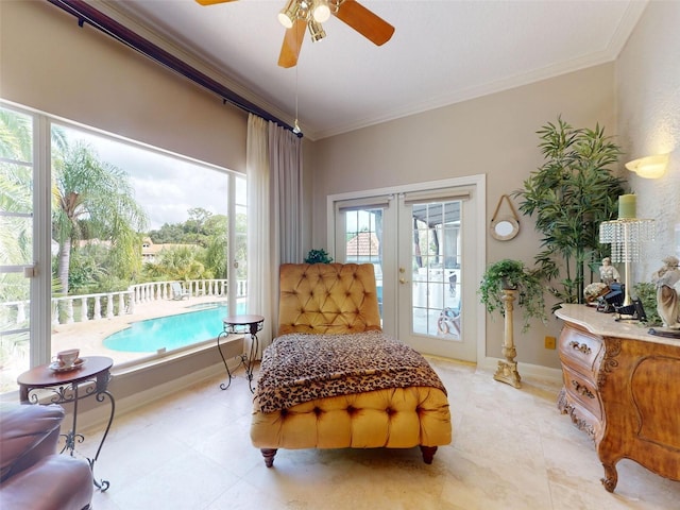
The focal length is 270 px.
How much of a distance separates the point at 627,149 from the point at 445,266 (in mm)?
1622

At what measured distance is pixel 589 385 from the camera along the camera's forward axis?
1.44 meters

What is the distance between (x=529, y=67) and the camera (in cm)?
239

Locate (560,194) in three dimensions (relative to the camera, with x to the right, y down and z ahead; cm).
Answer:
(183, -50, 225)

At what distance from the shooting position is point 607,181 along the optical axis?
2055 mm

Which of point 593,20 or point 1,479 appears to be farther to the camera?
point 593,20

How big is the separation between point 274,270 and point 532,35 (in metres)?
2.94

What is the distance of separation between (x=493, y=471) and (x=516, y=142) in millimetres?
2579

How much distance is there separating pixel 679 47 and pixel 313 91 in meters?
2.50

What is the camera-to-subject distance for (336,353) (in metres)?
1.69

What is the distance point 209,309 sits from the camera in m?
2.64

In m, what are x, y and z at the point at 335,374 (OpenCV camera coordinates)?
(-0.03, 0.64, 1.45)

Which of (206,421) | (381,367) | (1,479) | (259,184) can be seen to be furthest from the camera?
(259,184)

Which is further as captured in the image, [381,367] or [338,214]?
[338,214]

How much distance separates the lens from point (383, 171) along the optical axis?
3217 mm

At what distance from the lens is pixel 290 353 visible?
1.71 meters

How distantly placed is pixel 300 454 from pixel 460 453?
0.90 meters

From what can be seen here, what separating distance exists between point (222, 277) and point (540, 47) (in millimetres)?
3385

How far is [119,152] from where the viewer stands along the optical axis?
201 centimetres

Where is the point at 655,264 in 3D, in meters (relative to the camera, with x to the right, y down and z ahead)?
(1.91, 0.05, 1.65)

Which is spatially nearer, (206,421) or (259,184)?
(206,421)

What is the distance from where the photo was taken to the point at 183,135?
7.47 feet

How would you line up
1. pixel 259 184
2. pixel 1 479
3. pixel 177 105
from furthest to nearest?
pixel 259 184 > pixel 177 105 > pixel 1 479
